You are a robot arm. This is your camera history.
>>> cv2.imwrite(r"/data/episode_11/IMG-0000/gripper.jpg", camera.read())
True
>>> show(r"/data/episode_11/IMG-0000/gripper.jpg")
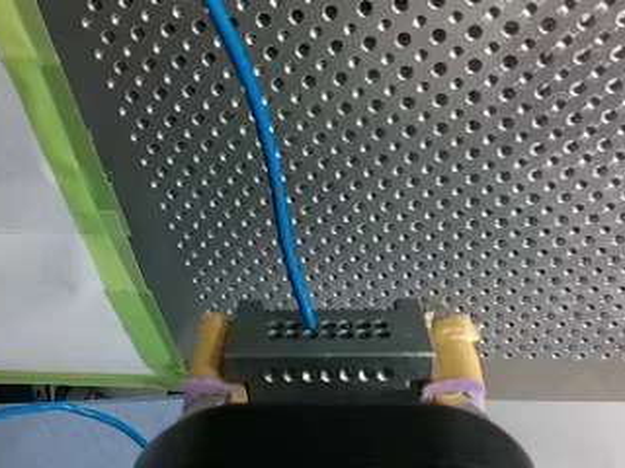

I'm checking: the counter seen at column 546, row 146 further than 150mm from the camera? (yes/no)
Yes
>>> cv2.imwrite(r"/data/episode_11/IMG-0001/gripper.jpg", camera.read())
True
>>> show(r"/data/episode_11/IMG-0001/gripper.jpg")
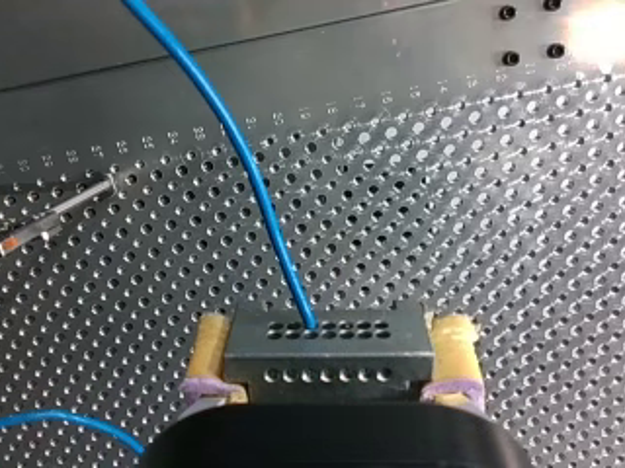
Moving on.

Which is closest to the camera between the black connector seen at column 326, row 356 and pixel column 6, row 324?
Going with the black connector seen at column 326, row 356.
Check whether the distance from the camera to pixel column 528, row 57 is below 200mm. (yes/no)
No
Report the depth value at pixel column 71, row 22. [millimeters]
The depth is 423mm.
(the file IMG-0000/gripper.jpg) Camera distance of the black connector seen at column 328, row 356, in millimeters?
The depth is 111mm.
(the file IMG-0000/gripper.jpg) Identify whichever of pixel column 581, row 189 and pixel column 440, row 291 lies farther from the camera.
Pixel column 440, row 291, it's more distant.
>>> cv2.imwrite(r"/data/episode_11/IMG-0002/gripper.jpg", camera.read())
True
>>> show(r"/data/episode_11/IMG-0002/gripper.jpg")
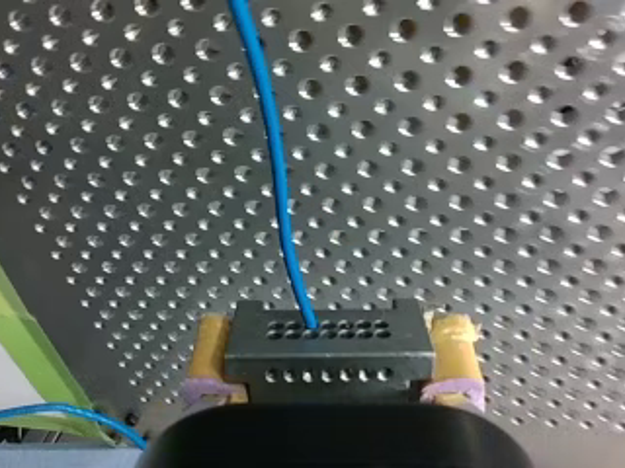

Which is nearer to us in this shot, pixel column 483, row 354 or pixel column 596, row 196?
Pixel column 596, row 196.
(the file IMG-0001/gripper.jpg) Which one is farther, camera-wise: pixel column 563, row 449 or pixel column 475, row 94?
That's pixel column 563, row 449.
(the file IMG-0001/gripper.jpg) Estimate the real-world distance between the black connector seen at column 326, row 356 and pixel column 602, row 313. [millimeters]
Best guess: 415mm.
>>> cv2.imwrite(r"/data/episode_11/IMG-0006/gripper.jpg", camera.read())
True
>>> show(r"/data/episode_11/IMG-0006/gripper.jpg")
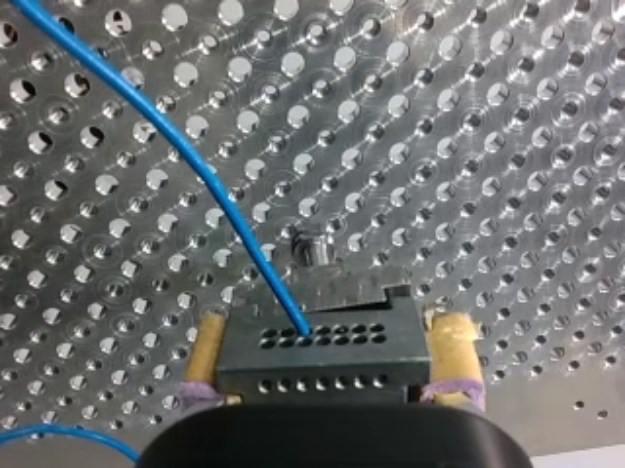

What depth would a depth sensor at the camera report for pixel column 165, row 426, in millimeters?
Estimated at 307mm.
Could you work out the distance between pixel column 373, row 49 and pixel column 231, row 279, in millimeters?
117mm
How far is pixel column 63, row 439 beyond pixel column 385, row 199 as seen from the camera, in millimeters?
Depth difference is 52mm.
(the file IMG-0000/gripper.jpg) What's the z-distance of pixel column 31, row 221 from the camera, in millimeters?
That's 495mm.
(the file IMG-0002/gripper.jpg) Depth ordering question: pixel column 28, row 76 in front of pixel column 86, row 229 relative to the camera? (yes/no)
Yes
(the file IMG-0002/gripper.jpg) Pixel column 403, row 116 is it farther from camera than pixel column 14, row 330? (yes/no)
No
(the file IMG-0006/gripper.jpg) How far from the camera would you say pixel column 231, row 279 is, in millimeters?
Somewhere near 268mm.
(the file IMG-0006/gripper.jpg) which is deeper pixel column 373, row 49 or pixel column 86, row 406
Pixel column 86, row 406 is further.
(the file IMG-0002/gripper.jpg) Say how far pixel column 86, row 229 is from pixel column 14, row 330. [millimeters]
Looks like 133mm.
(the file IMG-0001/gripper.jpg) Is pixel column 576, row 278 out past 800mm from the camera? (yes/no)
No
